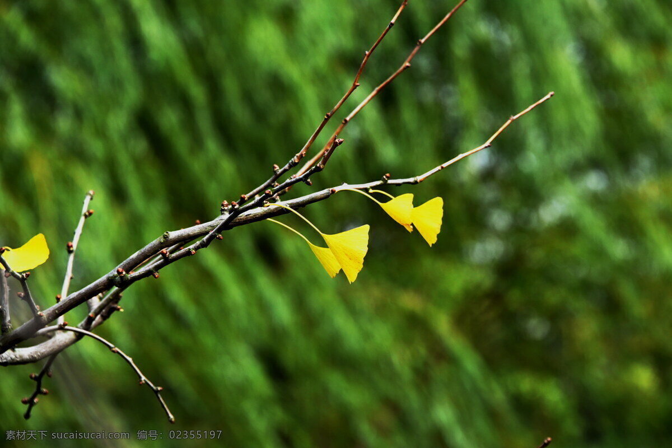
Q: Could you tell me whether the small yellow leaf at (349, 249) would fit into a gap 0.06 metres wide? True or false?
A: True.
Q: Length of the yellow ginkgo leaf at (318, 252)?
A: The overall length of the yellow ginkgo leaf at (318, 252) works out to 0.079 metres.
Q: Depth of the bare tree branch at (121, 354) from the viewer?
A: The bare tree branch at (121, 354) has a depth from the camera of 0.923 metres.
Q: The small yellow leaf at (349, 249) from the bare tree branch at (121, 354), distance?
A: From the small yellow leaf at (349, 249) to the bare tree branch at (121, 354) it is 0.218 metres.
